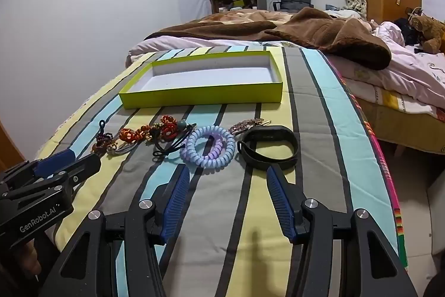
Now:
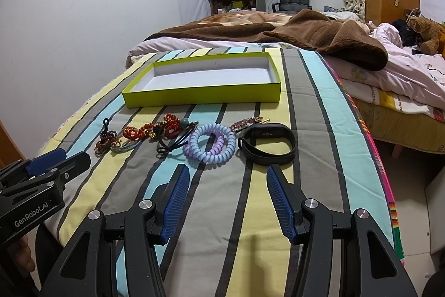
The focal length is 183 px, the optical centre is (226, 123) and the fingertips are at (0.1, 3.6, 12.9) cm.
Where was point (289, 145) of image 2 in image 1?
[291, 148]
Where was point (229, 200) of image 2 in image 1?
[228, 208]
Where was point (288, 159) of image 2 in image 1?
[290, 164]
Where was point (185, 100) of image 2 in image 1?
[183, 100]
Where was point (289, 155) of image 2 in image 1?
[291, 160]
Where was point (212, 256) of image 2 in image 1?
[208, 266]
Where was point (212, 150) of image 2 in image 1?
[210, 154]
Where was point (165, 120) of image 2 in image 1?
[162, 122]
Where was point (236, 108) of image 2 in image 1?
[236, 109]
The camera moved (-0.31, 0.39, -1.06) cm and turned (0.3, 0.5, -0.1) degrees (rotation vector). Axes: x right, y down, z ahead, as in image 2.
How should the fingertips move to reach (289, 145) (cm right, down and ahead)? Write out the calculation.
Same point in image 1: (291, 148)
Lens distortion: small
Without the rotation = (291, 148) rotated by (-0.3, -0.5, 0.1) degrees = (289, 149)
Parallax in y = 149 - 145 = 4 px, too small to triangulate
Depth by eye ≈ 20.8 cm
Right of the camera ≈ 7.5 cm
Down from the camera ≈ 2.6 cm
From the fingertips = (right, down, depth) - fingertips = (7.5, 2.6, 20.8) - (0.1, 3.6, 12.9) = (7.4, -1.0, 7.9) cm
Between the fingers? no
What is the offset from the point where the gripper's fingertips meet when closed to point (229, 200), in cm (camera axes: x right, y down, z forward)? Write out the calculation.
Same point in image 1: (228, 208)
Lens distortion: small
Without the rotation = (228, 208) rotated by (-0.3, -0.5, 0.1) degrees = (226, 209)
Parallax in y = 209 - 200 = 9 px, too small to triangulate
Depth by eye ≈ 16.1 cm
Right of the camera ≈ 0.3 cm
Down from the camera ≈ 7.3 cm
From the fingertips = (right, down, depth) - fingertips = (0.3, 7.3, 16.1) - (0.1, 3.6, 12.9) = (0.2, 3.7, 3.2) cm
Between the fingers? no
